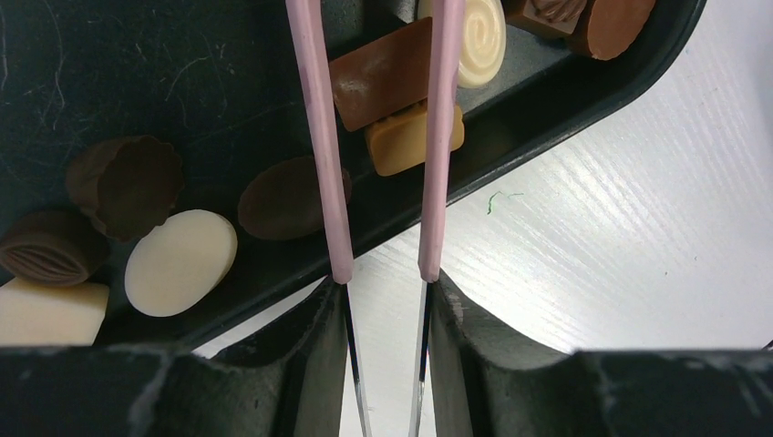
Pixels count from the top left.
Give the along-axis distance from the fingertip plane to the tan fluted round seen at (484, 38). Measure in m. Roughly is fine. 0.04 metres
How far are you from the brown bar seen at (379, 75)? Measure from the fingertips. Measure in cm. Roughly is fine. 7 centimetres
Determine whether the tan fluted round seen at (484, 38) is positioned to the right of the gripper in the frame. Yep
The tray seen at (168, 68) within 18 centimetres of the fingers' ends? Yep
